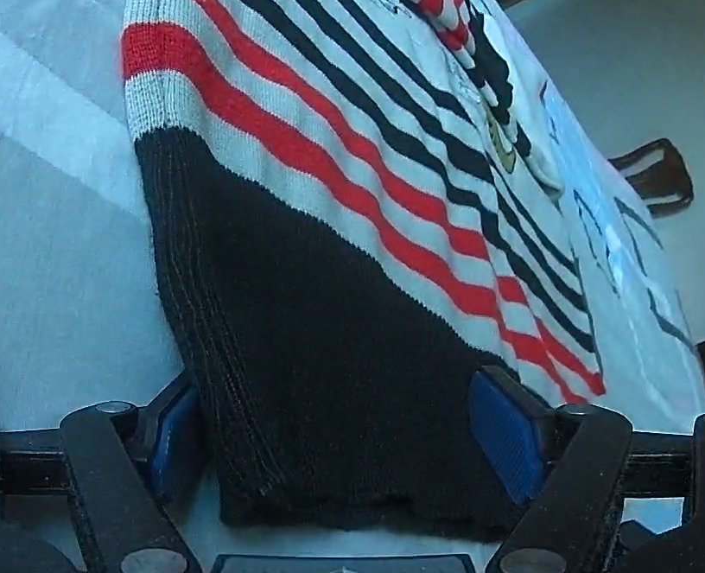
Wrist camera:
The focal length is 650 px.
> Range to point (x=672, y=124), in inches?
108.1 in.
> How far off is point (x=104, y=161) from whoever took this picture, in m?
0.152 m.
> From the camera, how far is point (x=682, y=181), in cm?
257.7 cm.
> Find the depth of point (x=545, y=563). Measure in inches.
2.6 in.
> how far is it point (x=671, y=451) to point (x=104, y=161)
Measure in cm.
14.0 cm.
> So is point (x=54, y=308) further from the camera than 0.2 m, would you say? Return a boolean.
False
